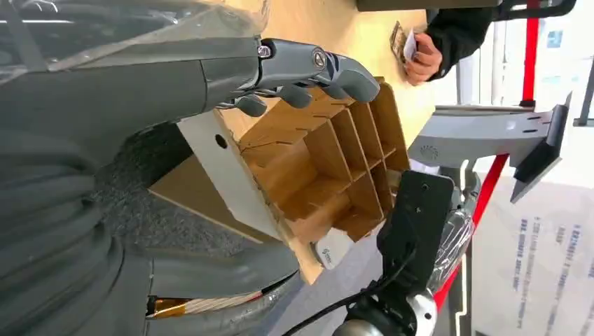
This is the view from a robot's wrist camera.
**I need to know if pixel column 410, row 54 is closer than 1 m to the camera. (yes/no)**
yes

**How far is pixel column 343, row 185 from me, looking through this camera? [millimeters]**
approx. 368 mm

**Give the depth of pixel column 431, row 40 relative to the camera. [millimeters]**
approx. 603 mm

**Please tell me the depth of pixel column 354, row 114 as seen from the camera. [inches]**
approx. 13.6 in

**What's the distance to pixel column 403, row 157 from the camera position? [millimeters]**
approx. 386 mm

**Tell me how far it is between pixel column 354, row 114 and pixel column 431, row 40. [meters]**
approx. 0.382 m

